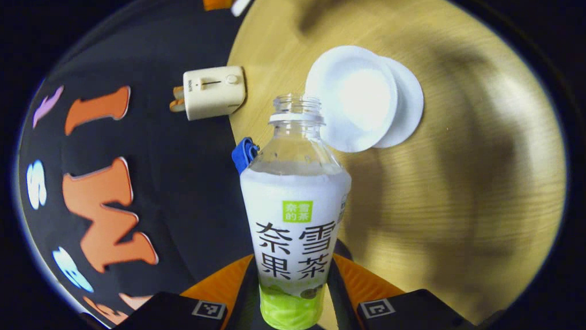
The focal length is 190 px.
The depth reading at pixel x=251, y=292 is 8 cm.
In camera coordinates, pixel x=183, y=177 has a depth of 36 cm.
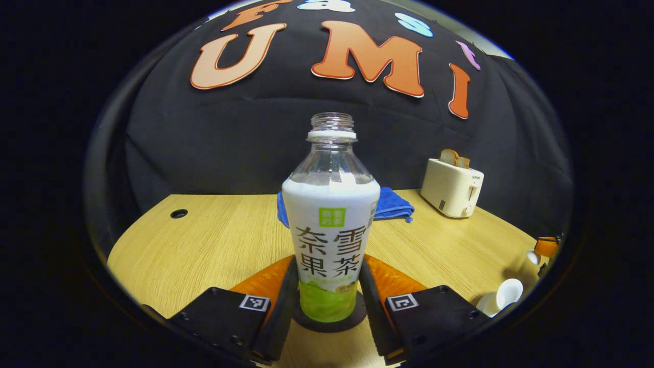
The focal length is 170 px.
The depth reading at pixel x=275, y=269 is 11 cm.
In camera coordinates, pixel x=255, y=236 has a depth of 22 cm.
